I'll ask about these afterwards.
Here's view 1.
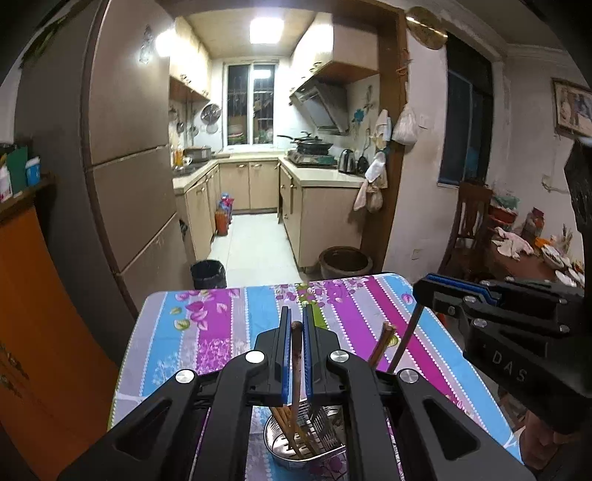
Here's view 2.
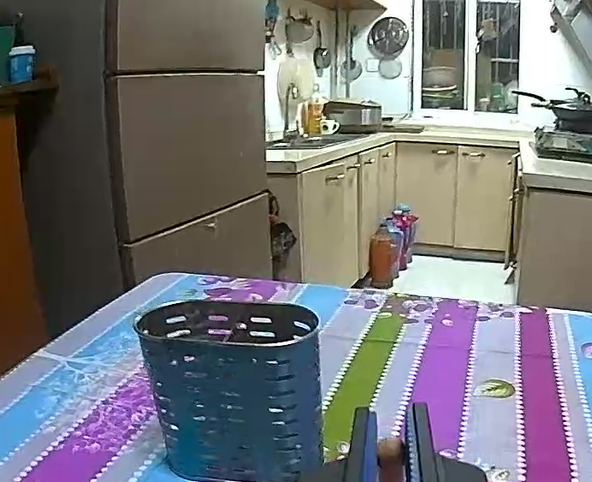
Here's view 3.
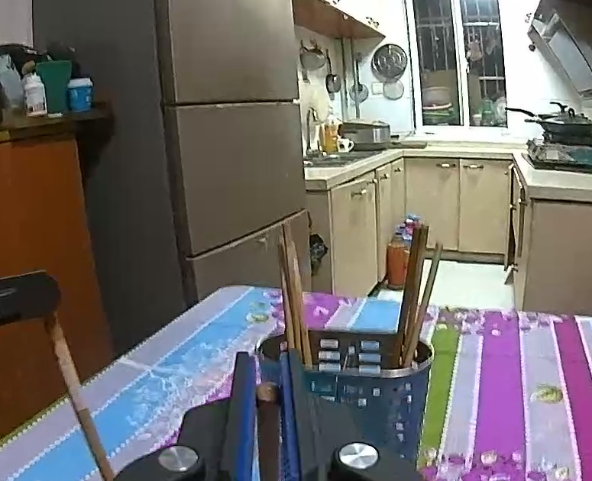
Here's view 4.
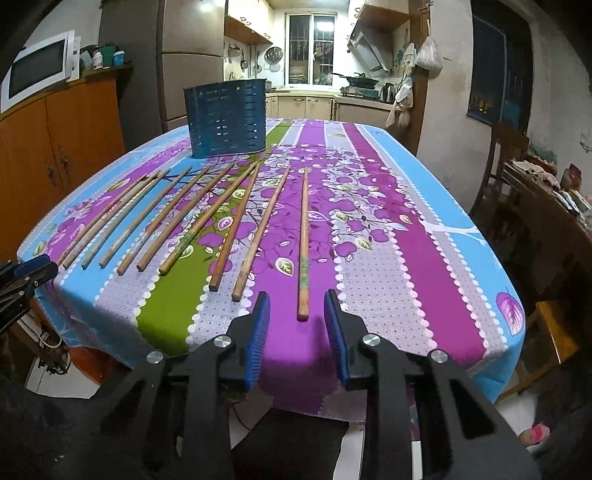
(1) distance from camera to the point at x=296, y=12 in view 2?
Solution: The depth is 116.9 in.
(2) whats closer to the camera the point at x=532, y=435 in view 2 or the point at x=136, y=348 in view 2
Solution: Looks like the point at x=532, y=435 in view 2.
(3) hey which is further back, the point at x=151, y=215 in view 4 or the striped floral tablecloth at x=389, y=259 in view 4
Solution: Looks like the point at x=151, y=215 in view 4.
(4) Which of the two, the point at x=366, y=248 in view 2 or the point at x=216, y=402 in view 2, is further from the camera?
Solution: The point at x=366, y=248 in view 2 is farther.
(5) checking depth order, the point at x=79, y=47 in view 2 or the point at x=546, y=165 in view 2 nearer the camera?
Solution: Pretty sure it's the point at x=79, y=47 in view 2.
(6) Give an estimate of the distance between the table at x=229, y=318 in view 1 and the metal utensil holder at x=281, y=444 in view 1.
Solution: Looks like 12.5 in.
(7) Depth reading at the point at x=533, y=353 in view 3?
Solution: Roughly 24.0 in.
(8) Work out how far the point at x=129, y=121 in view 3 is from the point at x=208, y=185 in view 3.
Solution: Estimated: 10.0 in.
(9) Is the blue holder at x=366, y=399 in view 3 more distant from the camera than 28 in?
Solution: nope
